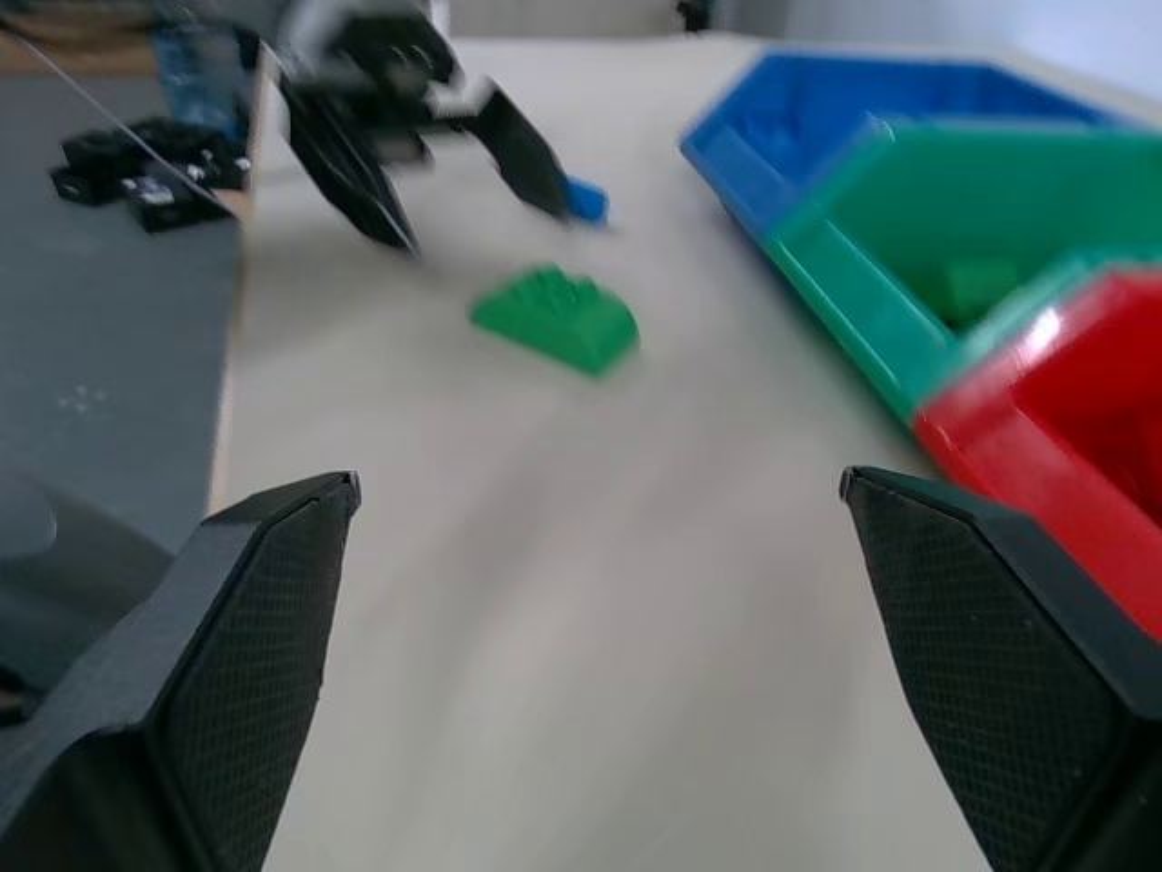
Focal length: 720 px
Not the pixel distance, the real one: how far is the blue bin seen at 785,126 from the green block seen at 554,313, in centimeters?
20.5
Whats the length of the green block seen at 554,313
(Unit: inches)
2.2
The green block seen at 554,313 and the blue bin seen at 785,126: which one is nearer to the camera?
green block
